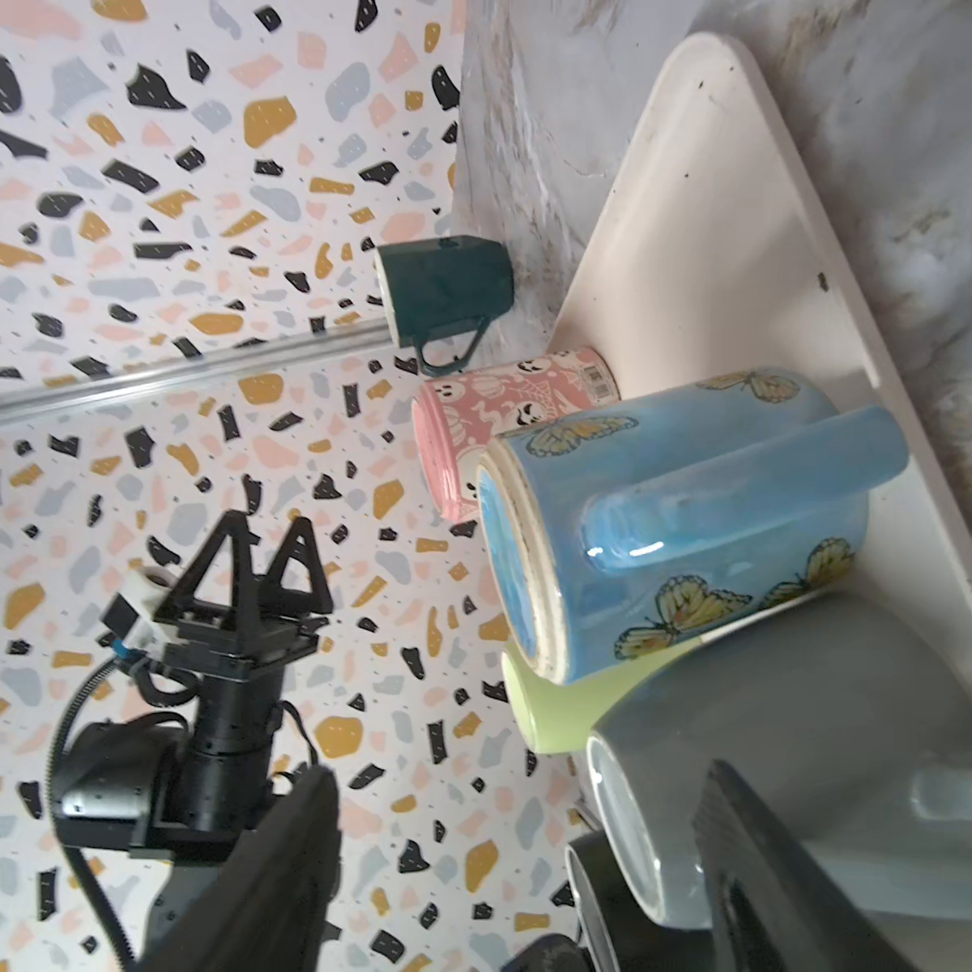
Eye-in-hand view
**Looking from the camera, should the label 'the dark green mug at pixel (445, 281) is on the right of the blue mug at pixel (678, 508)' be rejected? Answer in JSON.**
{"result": "yes"}

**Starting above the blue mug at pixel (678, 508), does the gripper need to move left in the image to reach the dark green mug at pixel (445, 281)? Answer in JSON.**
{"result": "yes"}

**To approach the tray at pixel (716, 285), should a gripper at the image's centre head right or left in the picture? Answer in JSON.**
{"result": "right"}

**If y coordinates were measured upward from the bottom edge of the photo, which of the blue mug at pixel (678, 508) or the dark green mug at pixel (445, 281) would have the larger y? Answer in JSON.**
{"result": "the dark green mug"}

